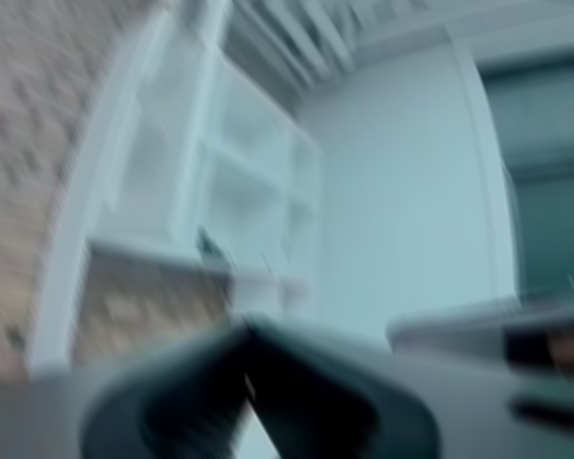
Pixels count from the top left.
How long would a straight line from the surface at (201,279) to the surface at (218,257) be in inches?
6.2 inches
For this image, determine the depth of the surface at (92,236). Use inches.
19.1 inches
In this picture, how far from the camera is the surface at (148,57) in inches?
22.8 inches
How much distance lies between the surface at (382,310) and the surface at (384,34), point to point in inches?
66.1 inches
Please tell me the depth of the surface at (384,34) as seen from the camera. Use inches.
64.7 inches
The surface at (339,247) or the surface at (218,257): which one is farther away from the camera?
The surface at (339,247)
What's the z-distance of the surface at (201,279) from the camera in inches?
46.0 inches
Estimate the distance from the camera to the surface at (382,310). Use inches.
56.5 inches
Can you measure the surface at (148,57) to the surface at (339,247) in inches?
51.5 inches
